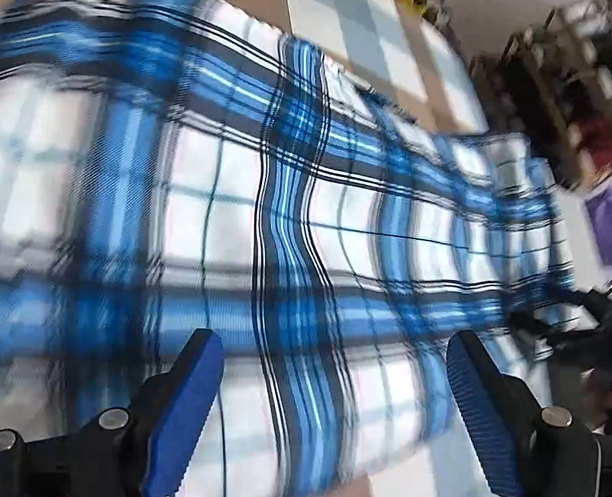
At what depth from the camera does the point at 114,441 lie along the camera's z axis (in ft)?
0.224

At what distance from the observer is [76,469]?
0.059 metres

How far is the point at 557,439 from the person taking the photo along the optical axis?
62mm

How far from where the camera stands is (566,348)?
0.335 metres

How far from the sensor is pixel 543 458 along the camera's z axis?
0.063 m

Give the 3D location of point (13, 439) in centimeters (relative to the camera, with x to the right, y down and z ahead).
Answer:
(-6.1, 4.0, 6.3)

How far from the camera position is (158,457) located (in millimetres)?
70

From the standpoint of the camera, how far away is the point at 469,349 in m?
0.102

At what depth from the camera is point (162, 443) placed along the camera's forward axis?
7.5 cm

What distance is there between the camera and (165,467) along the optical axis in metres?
0.073
